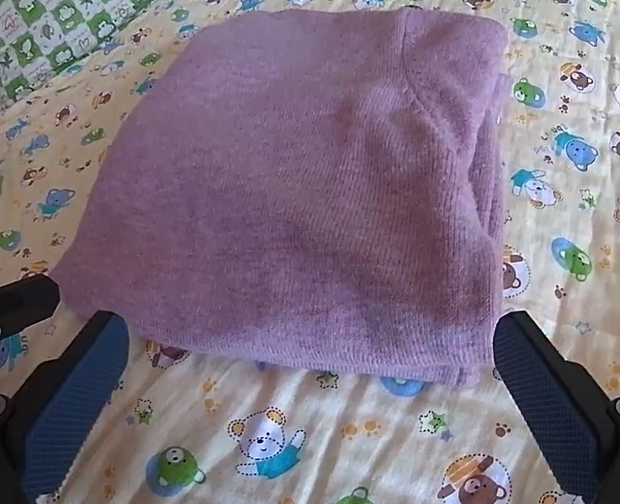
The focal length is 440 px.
**How far away from the viewer does point (x=298, y=85) sit (mm)? Answer in a sentence.**
Point (x=298, y=85) sits about 246 mm away.

**am i right that point (x=158, y=177) is further from camera than point (x=397, y=431)**
yes

**hey which is further back, point (x=458, y=215) or point (x=542, y=134)
Answer in a sentence.**
Point (x=542, y=134) is the more distant one.

**is point (x=110, y=296) more distant from the lens than point (x=263, y=305)**
yes

